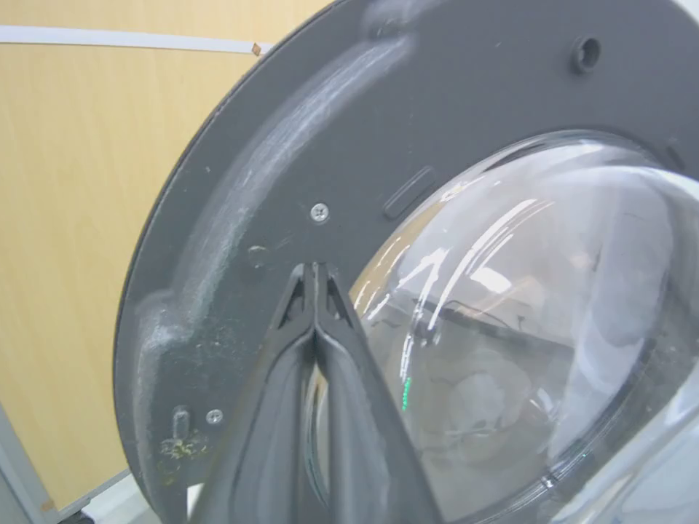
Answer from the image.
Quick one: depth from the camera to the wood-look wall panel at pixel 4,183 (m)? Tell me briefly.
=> About 0.426 meters from the camera.
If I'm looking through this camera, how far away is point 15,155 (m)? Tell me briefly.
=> Roughly 0.427 meters from the viewpoint.
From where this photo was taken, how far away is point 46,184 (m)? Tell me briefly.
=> About 0.461 meters from the camera.
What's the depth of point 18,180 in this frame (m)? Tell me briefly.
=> I'd estimate 0.436 meters.
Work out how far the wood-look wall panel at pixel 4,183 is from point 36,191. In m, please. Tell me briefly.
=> approx 0.037 meters
